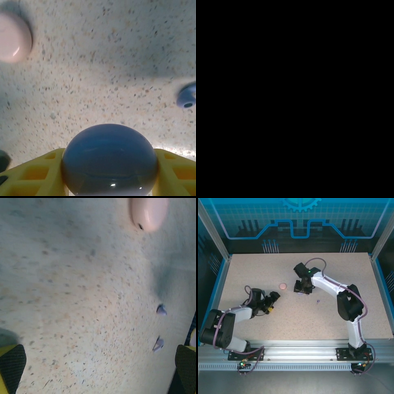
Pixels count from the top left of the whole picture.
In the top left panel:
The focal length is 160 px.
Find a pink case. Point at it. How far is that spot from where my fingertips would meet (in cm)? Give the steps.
Where the fingertips would meet: pixel (110, 159), depth: about 9.3 cm
Pink case: pixel (7, 36), depth: about 15.0 cm
Forward = object depth - fingertip depth = 15.0 - 9.3 = 5.7 cm
Right of the fingertips: about -9.7 cm
Down from the fingertips: about -9.5 cm
Straight-line distance = sqrt(forward^2 + right^2 + down^2) = sqrt(5.7^2 + (-9.7)^2 + (-9.5)^2) = 14.7 cm
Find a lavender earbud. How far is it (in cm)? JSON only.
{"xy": [187, 96], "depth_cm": 12.9}
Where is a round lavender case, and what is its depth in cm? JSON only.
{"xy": [110, 155], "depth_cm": 6.8}
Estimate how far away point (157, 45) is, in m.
0.135
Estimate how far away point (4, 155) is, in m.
0.228
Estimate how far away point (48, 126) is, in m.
0.191
